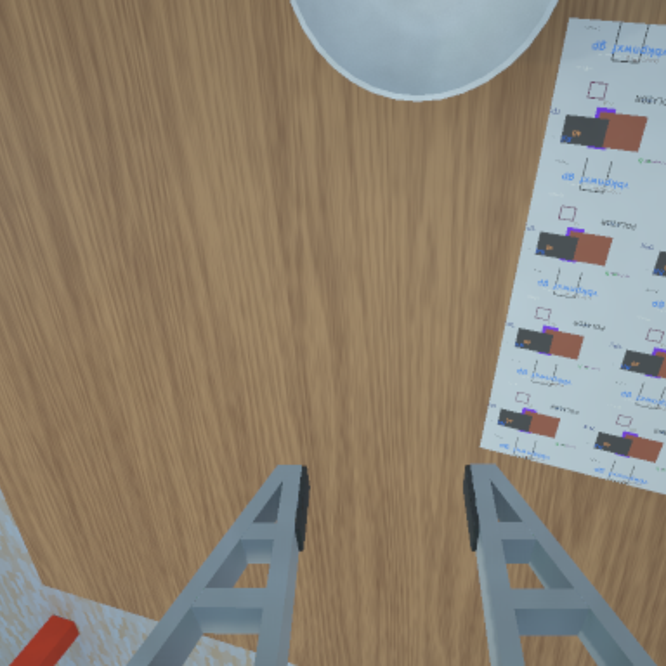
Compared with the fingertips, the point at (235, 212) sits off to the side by 103 millimeters to the left.
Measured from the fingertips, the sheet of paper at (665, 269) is 301 millimeters away.
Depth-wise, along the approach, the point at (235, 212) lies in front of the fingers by 311 millimeters.
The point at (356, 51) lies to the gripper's left.
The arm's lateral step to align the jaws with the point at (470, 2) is 48 millimeters to the right.
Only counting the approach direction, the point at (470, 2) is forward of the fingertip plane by 283 millimeters.
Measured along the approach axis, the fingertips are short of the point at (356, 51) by 282 millimeters.
